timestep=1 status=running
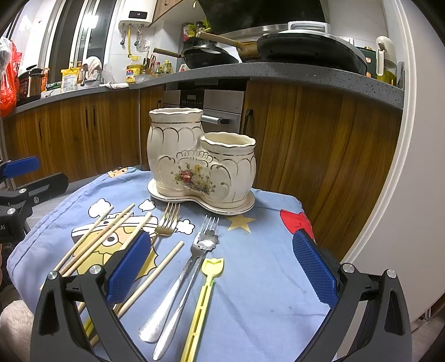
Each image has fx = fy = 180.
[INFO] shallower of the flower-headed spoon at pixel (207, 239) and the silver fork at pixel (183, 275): The silver fork
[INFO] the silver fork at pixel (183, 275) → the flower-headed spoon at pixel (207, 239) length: 6 centimetres
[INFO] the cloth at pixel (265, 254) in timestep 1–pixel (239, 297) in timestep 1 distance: 7 centimetres
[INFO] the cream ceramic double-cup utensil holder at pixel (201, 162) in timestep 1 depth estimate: 24 centimetres
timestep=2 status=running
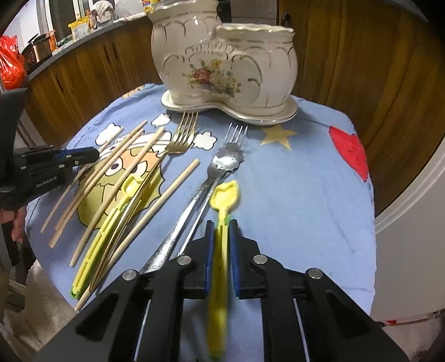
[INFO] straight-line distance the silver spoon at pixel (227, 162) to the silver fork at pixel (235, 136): 4 centimetres
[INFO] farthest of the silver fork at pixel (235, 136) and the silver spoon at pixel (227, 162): The silver fork
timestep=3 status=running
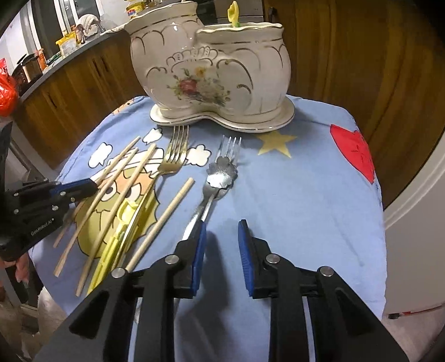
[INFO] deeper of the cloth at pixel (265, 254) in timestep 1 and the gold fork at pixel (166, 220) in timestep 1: The gold fork
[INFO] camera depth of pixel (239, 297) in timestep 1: 15 centimetres
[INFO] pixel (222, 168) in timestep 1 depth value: 23 centimetres
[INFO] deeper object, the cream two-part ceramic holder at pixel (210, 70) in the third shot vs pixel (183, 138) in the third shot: Pixel (183, 138) in the third shot
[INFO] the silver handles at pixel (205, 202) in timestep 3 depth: 15 centimetres
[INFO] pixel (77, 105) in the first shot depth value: 84 centimetres
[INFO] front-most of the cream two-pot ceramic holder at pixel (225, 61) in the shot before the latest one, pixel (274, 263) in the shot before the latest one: Pixel (274, 263) in the shot before the latest one
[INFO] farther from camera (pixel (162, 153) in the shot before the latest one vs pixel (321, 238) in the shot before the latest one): Pixel (162, 153) in the shot before the latest one
